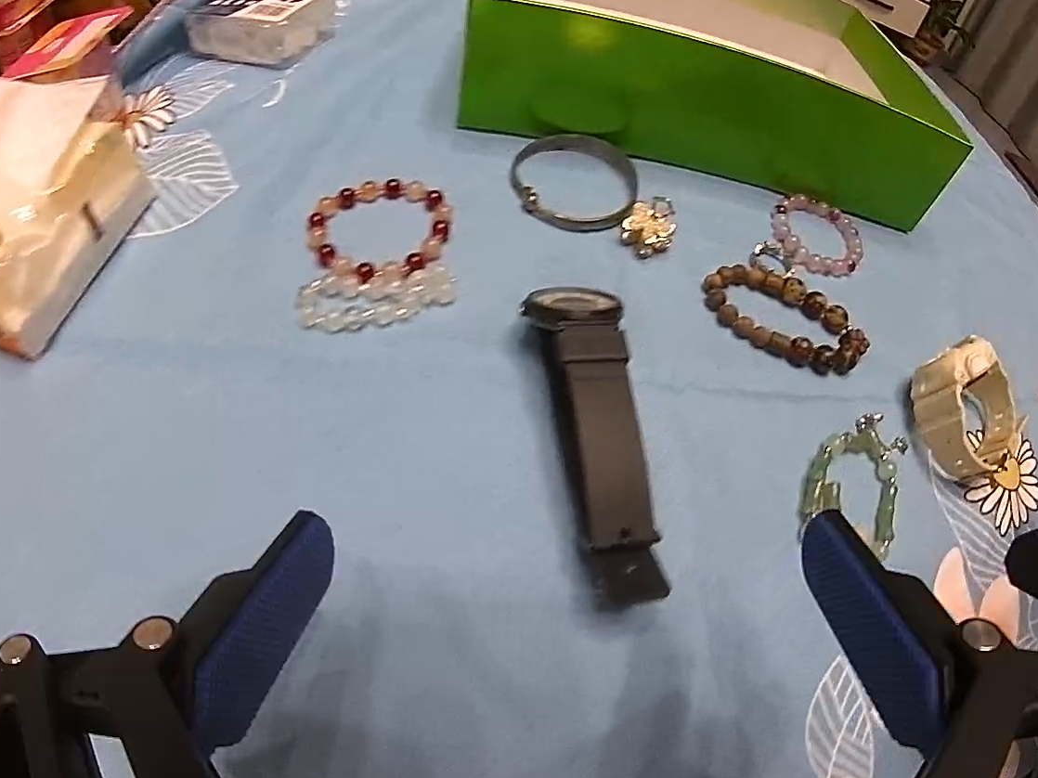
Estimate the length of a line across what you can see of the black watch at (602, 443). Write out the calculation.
True span ≈ 2.4 cm
Opposite edges: (562, 454), (640, 434)
Apparent span = √((640 - 562)² + (454 - 434)²) = 81 px
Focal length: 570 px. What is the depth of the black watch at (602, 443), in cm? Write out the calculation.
Depth = focal length · true span / apparent span = 570 · 2.4 / 81 = 16.9 cm
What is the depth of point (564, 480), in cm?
17.4
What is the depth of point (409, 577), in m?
0.147
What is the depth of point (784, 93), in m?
0.235
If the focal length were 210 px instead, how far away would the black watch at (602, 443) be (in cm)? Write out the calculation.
Depth = focal length · true span / apparent span = 210 · 2.4 / 81 = 6.2 cm
